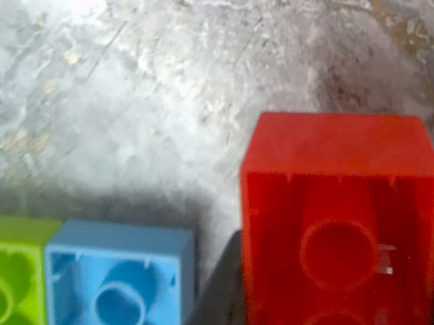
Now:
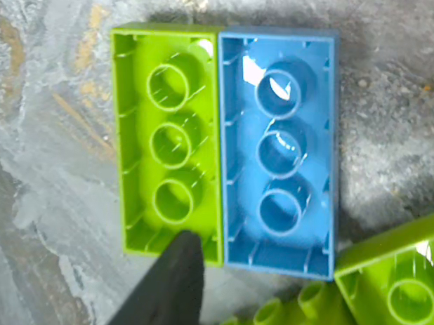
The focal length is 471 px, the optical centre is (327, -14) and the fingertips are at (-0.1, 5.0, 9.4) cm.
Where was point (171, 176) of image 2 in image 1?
out of view
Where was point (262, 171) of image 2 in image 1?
out of view
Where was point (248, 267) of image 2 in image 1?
out of view
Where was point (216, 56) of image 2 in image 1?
[43, 270]
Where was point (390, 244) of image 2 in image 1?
out of view
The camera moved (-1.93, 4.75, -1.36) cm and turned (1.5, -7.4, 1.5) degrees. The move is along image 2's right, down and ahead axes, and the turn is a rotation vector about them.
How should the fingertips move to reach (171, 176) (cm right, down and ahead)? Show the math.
Same point in image 1: out of view, so can't triangulate
Depth ≈ 13.7 cm
Right of the camera ≈ -4.5 cm
Down from the camera ≈ 5.2 cm
From the fingertips = (right, down, depth) - fingertips = (-4.5, 5.2, 13.7) - (-0.1, 5.0, 9.4) = (-4.4, 0.2, 4.3) cm
Would the fingertips close on that exact spot? no
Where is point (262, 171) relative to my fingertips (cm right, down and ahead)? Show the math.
Same point in image 1: out of view, so can't triangulate
Depth ≈ 13.6 cm
Right of the camera ≈ -1.9 cm
Down from the camera ≈ 5.0 cm
From the fingertips = (right, down, depth) - fingertips = (-1.9, 5.0, 13.6) - (-0.1, 5.0, 9.4) = (-1.8, 0.0, 4.2) cm
Would the fingertips close on that exact spot? no
